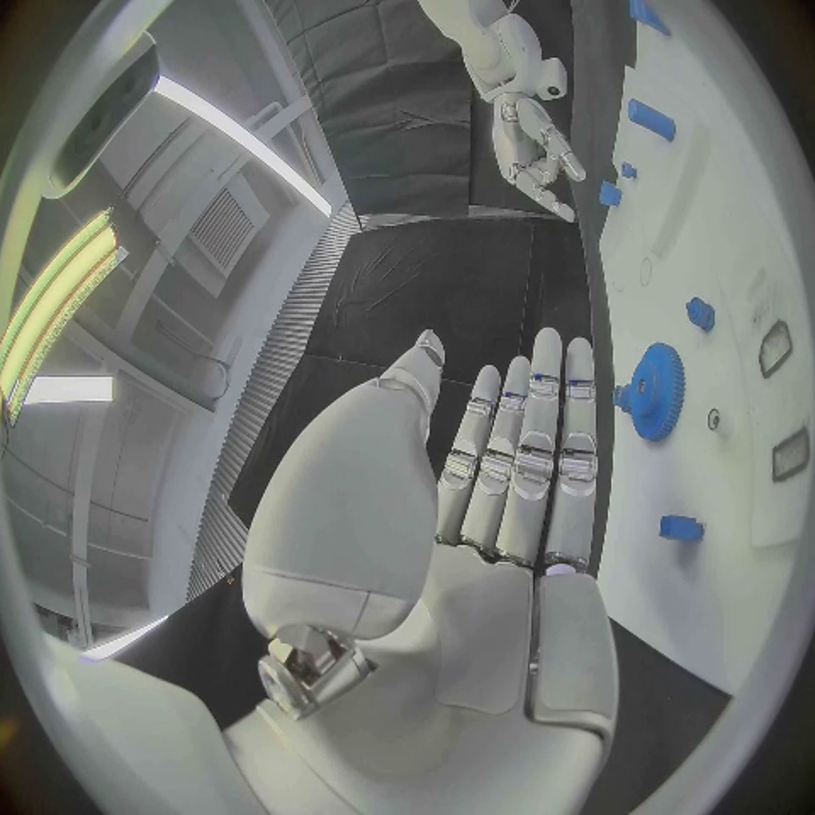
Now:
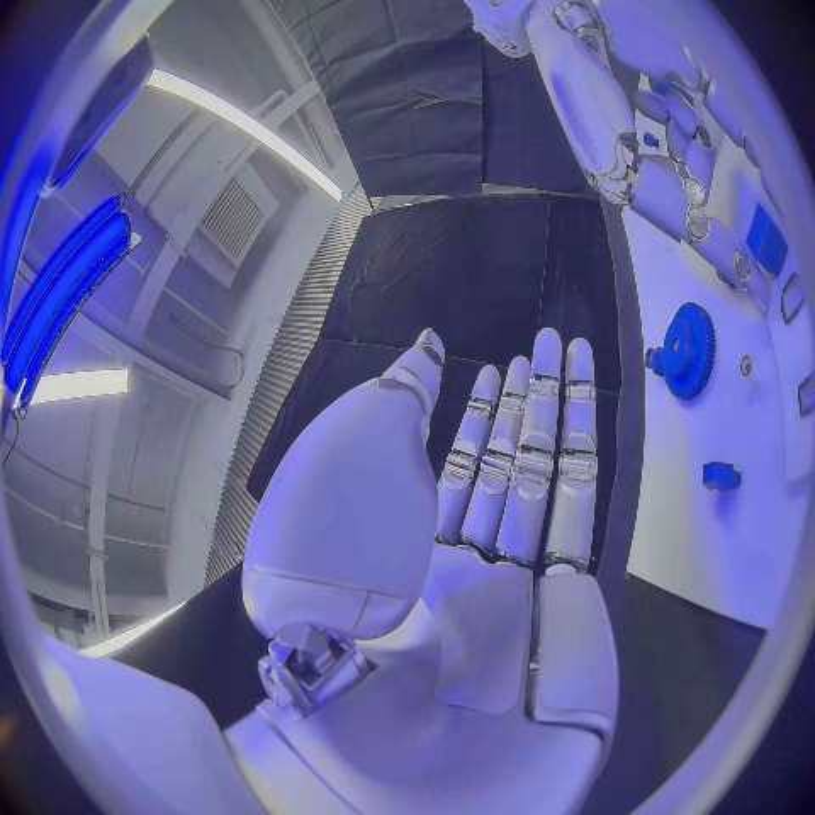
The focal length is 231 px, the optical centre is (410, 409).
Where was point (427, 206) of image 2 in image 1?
[413, 226]
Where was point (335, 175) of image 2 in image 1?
[325, 191]
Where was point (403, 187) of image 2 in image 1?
[391, 206]
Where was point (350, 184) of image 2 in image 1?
[339, 201]
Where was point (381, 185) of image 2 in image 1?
[369, 204]
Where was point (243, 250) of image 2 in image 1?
[232, 261]
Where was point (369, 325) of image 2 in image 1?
[353, 343]
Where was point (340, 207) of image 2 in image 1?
[329, 223]
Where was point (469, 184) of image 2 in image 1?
[455, 205]
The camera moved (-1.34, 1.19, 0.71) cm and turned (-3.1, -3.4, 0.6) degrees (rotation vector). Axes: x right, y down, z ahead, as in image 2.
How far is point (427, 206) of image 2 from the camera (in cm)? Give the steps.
Same point in image 1: (413, 226)
Lens distortion: too large to triangulate
Estimated depth ≈ 106.9 cm
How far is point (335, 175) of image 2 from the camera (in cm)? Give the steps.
Same point in image 1: (325, 191)
Lens distortion: too large to triangulate
Estimated depth ≈ 174.6 cm
